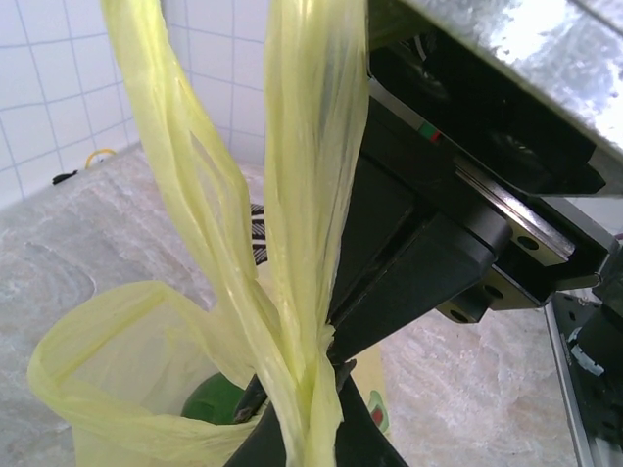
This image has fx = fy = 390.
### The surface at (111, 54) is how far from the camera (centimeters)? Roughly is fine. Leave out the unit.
65

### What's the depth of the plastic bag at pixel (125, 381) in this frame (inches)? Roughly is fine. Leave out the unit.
13

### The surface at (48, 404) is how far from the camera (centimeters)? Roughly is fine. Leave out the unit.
31

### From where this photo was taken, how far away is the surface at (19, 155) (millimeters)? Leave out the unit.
549

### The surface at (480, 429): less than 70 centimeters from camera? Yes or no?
Yes

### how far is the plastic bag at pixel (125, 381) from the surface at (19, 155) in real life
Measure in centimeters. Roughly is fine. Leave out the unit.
42

